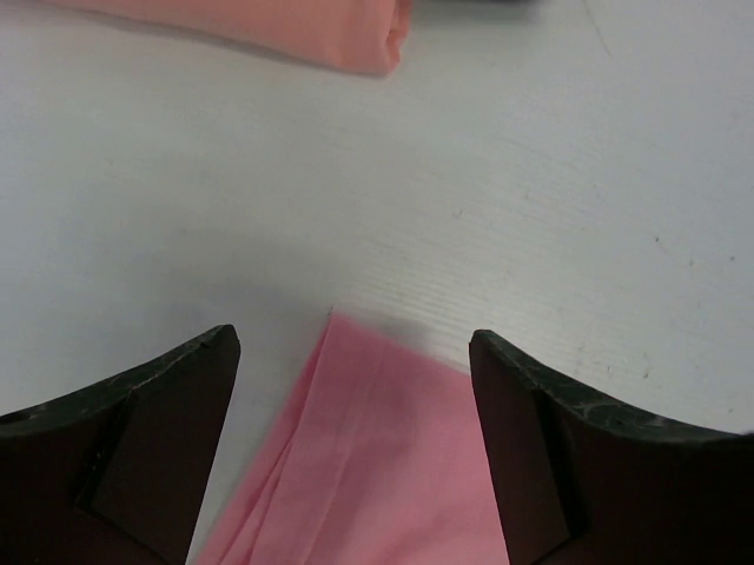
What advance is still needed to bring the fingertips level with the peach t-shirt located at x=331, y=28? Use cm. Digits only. 10.8
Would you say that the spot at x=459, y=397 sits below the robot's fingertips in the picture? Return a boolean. true
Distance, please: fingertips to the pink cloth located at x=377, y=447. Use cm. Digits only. 6.5
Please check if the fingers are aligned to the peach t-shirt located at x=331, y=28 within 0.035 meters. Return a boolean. false
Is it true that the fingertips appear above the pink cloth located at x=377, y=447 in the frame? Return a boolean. true
